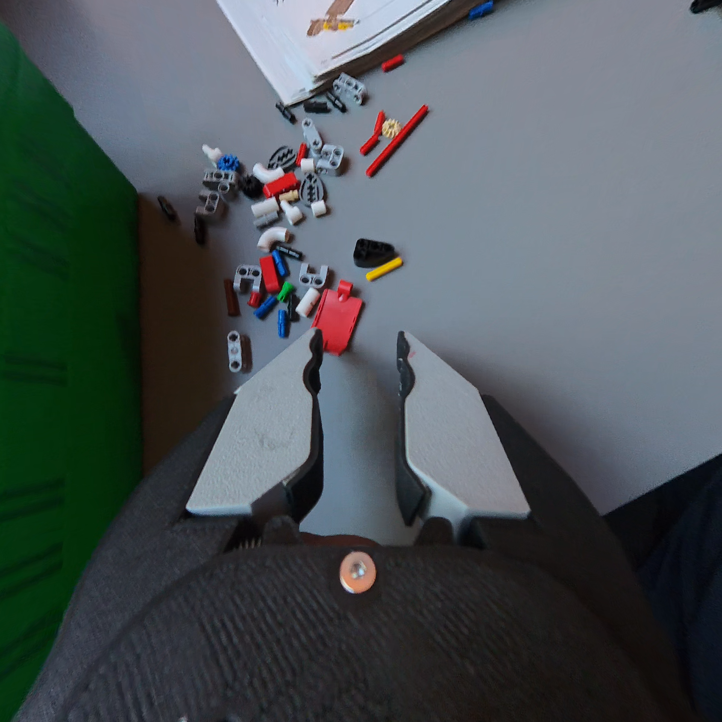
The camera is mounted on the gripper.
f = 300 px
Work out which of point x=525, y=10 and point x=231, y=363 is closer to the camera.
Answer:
point x=231, y=363
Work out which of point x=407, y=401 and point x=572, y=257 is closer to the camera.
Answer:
point x=407, y=401
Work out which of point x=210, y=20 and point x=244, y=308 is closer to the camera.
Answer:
point x=244, y=308
